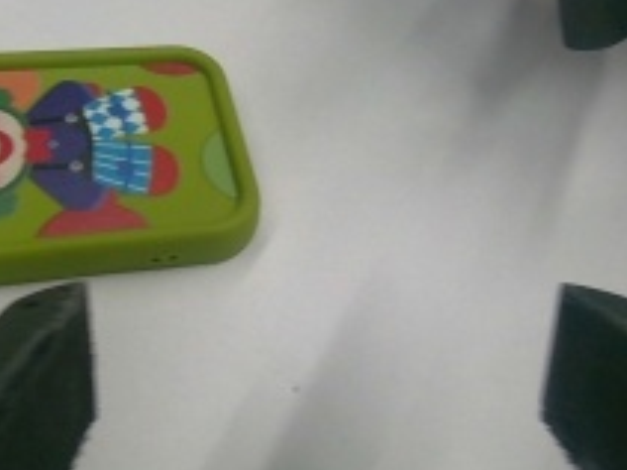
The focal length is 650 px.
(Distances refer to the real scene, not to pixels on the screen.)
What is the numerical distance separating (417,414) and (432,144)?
0.321ft

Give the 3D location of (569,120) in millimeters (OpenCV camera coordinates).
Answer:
(92, -41, 245)

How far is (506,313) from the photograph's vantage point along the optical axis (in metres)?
0.186

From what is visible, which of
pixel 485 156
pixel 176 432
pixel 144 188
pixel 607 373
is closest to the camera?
pixel 607 373

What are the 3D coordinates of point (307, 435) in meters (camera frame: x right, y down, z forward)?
(-0.002, 0.048, 0.151)

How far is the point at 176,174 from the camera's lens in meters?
0.177

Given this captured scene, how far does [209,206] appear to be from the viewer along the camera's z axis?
17.2cm

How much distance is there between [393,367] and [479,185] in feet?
0.251

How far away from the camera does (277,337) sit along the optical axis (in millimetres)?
166

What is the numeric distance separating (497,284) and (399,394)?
0.050 m

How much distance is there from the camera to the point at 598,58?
273 millimetres

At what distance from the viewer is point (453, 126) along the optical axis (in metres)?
0.230

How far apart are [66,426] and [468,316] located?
4.95 inches

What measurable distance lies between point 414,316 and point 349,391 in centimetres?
3.1

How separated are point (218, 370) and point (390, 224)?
0.234ft

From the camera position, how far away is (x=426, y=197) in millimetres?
207

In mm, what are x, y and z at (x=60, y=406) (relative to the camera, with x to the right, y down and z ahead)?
(-33, 22, 80)

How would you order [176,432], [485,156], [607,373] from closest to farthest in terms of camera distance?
1. [607,373]
2. [176,432]
3. [485,156]

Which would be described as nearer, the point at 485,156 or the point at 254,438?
the point at 254,438

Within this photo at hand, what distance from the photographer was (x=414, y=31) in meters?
0.259

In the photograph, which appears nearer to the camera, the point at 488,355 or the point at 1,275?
the point at 1,275

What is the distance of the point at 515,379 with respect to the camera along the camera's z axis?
0.569ft

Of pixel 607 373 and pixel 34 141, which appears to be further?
pixel 34 141
